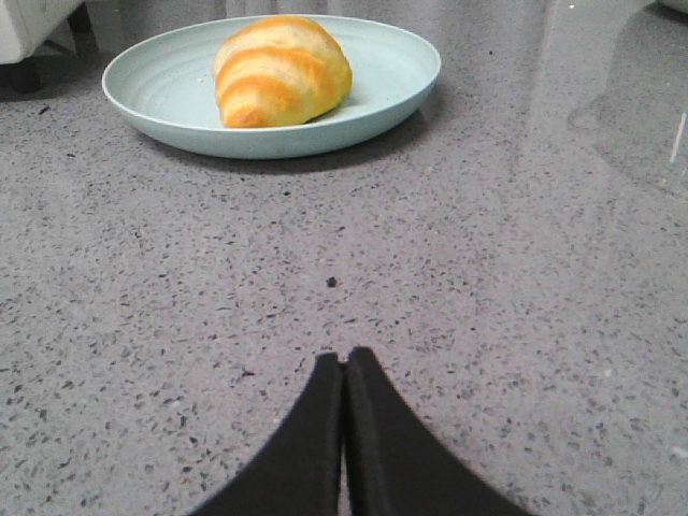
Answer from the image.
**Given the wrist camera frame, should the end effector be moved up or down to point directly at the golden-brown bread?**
up

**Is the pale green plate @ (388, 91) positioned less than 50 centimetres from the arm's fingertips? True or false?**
true

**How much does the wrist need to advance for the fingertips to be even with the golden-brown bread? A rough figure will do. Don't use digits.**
twenty centimetres

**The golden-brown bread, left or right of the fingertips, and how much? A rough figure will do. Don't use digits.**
left by three centimetres

